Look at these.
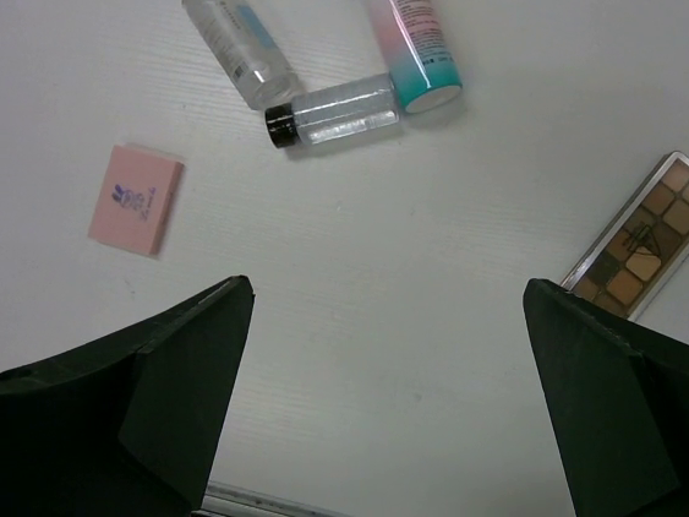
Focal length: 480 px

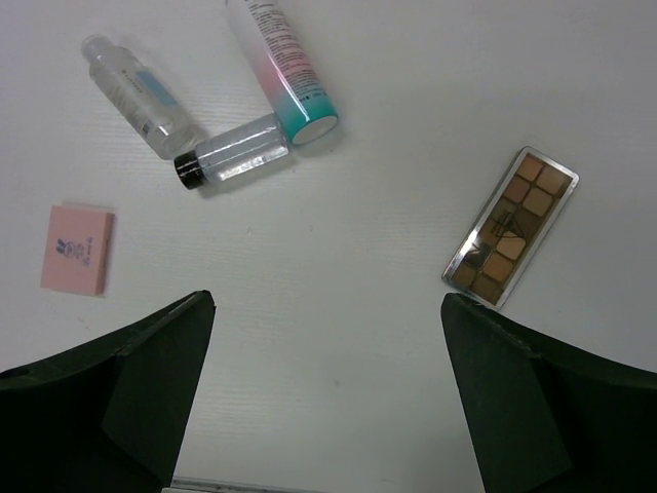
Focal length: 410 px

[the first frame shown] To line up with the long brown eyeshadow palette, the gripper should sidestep right.
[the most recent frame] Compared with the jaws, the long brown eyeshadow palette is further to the right in the image.
